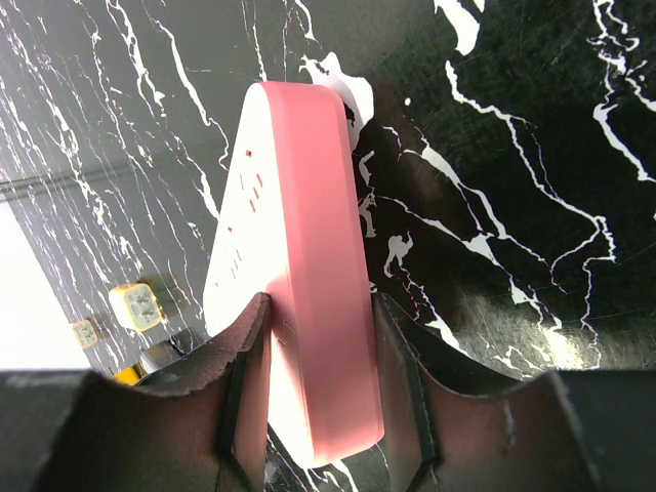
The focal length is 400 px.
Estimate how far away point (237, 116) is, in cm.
19.9
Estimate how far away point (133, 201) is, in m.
0.33
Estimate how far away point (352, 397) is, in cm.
13.0
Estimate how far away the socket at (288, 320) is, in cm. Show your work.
Actual span ≈ 12.9 cm
Endpoints: (264, 82), (303, 467)
Apparent span = √((303 - 264)² + (467 - 82)²) = 387 px
Distance = focal length · actual span / apparent span = 400 · 12.9 / 387 = 13.3 cm
